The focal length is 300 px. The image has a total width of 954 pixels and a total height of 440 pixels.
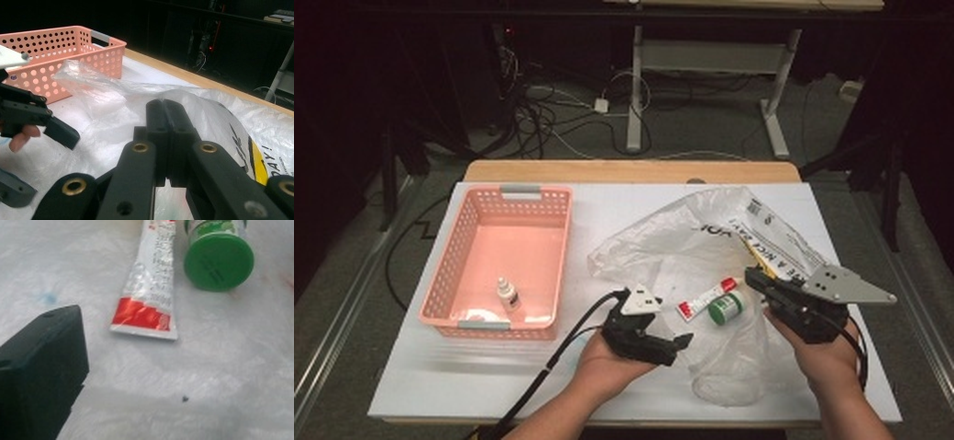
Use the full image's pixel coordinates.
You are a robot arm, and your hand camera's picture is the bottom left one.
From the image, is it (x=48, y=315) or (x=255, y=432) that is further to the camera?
(x=255, y=432)

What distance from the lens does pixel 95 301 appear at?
0.171 m

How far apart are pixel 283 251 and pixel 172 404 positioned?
5.83 inches

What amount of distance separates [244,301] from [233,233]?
0.042 meters

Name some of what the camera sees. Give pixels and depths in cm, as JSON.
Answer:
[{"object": "red-and-white tube", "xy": [149, 273], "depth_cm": 17.1}, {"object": "small green-lidded jar", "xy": [216, 244], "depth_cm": 15.8}]

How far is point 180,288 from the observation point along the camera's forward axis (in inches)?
7.08

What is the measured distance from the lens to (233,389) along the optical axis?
0.470 feet

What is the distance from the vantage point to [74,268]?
18.5cm

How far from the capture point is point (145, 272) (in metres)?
0.171

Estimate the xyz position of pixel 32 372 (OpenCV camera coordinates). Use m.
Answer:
(-0.026, 0.010, 0.074)

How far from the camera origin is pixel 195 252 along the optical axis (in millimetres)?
164

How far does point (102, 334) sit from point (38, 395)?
0.273 feet

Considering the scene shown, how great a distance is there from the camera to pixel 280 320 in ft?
0.562

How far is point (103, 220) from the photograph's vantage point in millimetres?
215

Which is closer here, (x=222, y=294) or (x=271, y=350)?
(x=271, y=350)

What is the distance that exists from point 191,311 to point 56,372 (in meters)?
0.101

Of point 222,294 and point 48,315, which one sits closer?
point 48,315

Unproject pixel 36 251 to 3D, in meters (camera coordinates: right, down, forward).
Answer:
(-0.064, -0.046, 0.191)
